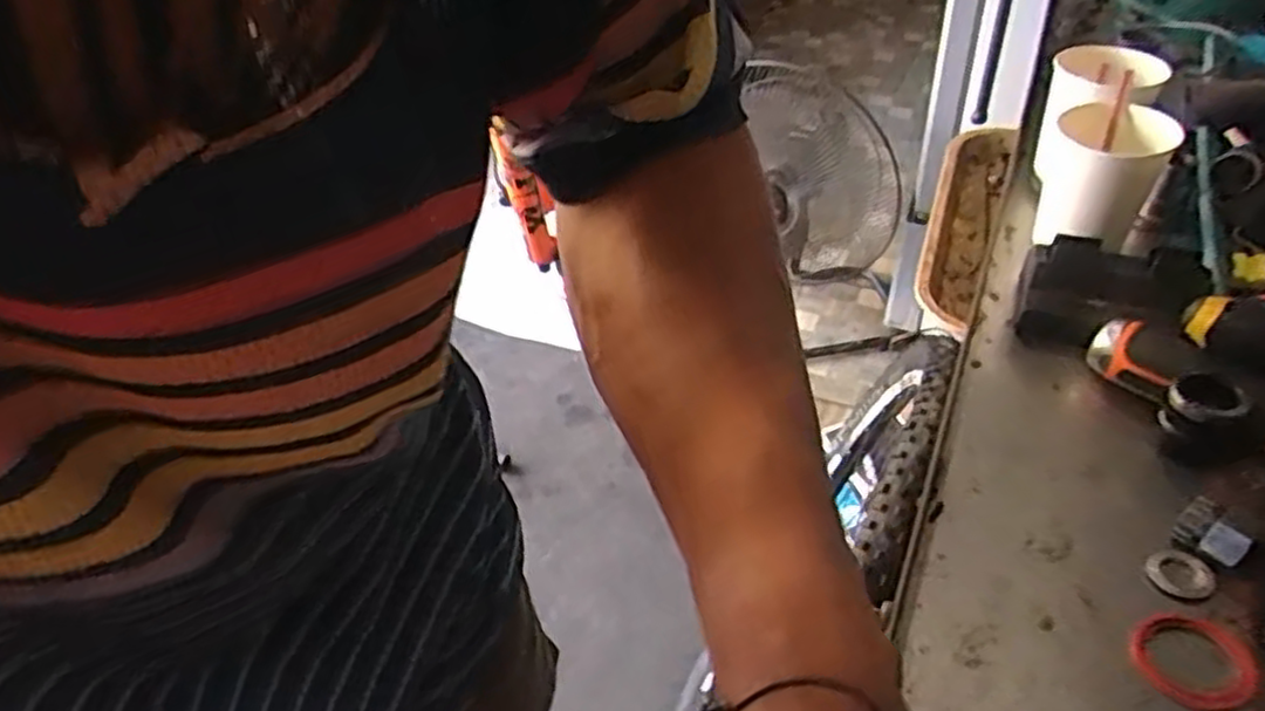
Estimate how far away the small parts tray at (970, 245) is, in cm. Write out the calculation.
Opposite edges: (989, 126), (937, 328)
Actual size ≈ 20.0 cm
Apparent size = √((989 − 937)² + (328 − 126)²) = 209 px
Focal length ≈ 830 px
Distance = focal length × actual size / apparent size = 830 × 20.0 / 209 = 79.4 cm
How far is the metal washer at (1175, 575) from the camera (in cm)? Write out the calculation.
Opposite edges: (1145, 561), (1216, 589)
Actual size ≈ 3.6 cm
Apparent size = √((1216 − 1145)² + (589 − 561)²) = 76 px
Distance = focal length × actual size / apparent size = 830 × 3.6 / 76 = 39.3 cm
